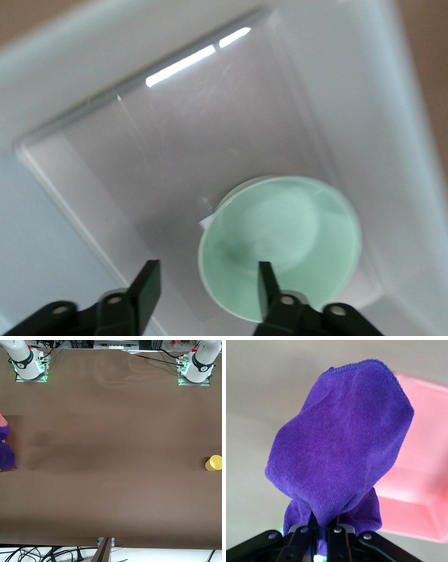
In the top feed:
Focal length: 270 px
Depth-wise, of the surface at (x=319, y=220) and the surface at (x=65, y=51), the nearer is the surface at (x=65, y=51).
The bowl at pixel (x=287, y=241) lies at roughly 9.7 inches from the camera.
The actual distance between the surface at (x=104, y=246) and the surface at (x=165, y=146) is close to 4.1 inches.
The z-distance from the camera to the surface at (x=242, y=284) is 9.3 inches.
